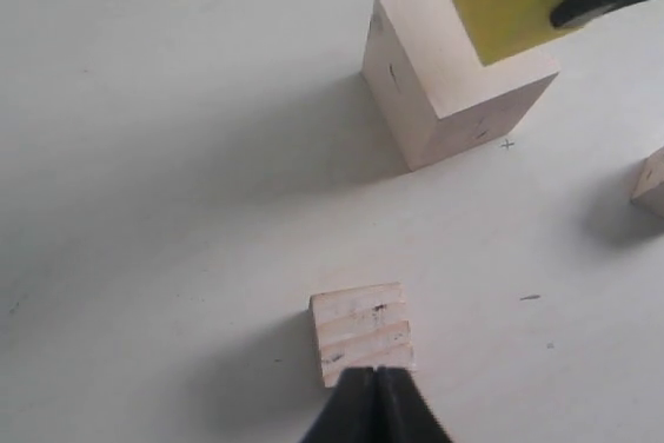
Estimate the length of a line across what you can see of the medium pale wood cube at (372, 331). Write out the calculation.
True size: about 4.9 cm
Endpoints: (317, 342), (408, 325)
Size in the image = sqrt((408 - 317)^2 + (342 - 325)^2) = 93 px
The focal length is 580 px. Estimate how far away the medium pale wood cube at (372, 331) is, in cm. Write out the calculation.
Depth = focal length * true size / size in the image = 580 * 4.9 / 93 = 30.6 cm
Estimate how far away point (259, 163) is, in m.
0.369
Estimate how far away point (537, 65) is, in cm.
32.0
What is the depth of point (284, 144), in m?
0.374
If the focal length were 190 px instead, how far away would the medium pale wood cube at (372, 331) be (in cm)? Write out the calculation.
Depth = focal length * true size / size in the image = 190 * 4.9 / 93 = 10.0 cm
